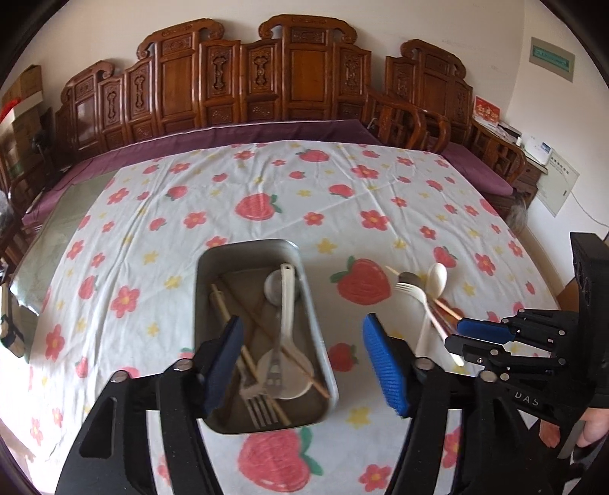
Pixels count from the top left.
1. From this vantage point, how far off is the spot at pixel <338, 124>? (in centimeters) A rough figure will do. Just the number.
105
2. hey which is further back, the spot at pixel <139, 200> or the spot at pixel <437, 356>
spot at pixel <139, 200>
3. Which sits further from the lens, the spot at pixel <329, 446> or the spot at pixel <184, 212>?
spot at pixel <184, 212>
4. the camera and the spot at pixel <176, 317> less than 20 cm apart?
No.
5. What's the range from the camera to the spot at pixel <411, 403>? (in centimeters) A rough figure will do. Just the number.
6
